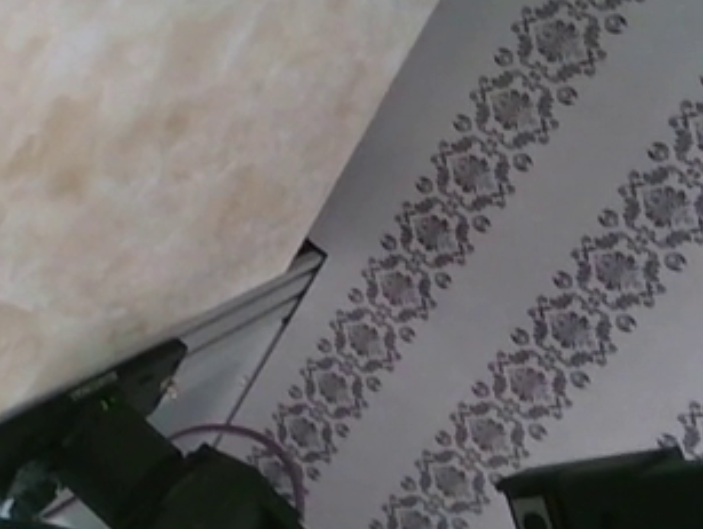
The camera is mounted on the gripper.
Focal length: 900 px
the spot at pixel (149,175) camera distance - 435 mm
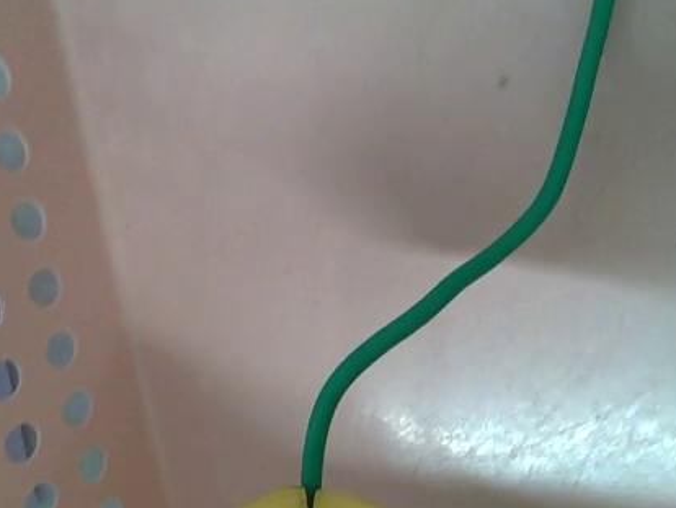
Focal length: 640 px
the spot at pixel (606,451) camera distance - 124 mm
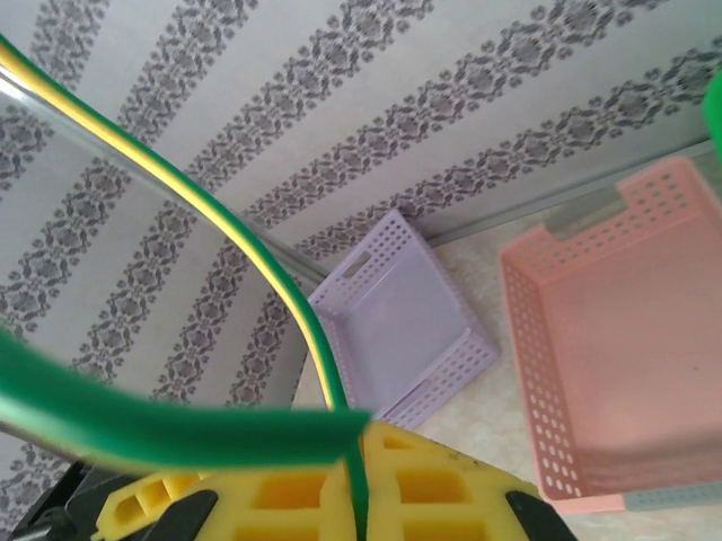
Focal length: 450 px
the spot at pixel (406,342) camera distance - 701 mm
